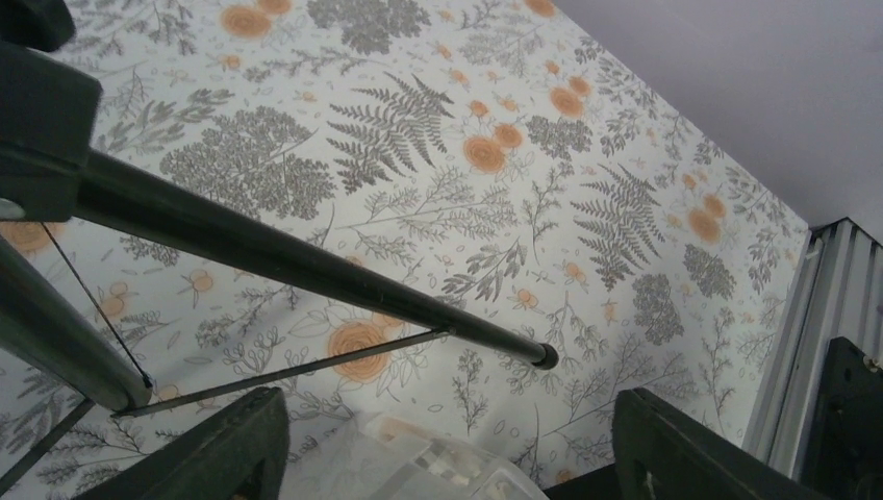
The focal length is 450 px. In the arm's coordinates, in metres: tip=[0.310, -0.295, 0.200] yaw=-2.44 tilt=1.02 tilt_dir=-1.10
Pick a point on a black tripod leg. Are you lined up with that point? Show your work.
Black tripod leg: pixel (130, 202)
Spot straight below the gripper: (337, 478)
Error right in the image ≈ -0.069 m
Error up in the image ≈ 0.032 m
Image right, in the arm's axes = (cos(yaw), sin(yaw)) = (cos(-2.44), sin(-2.44)) = (-0.764, -0.645)
Image up, in the arm's axes = (-sin(yaw), cos(yaw)) = (0.645, -0.764)
Move = error right × image right + error up × image up = -0.069 × (-0.764, -0.645) + 0.032 × (0.645, -0.764) = (0.073, 0.020) m
Goal = tip + move = (0.310, -0.295) + (0.073, 0.020) = (0.383, -0.275) m
Distance to move = √(0.073² + 0.020²) = 0.076 m
Lined up (within 0.02 m)? 0.076 ≥ 0.02, so no
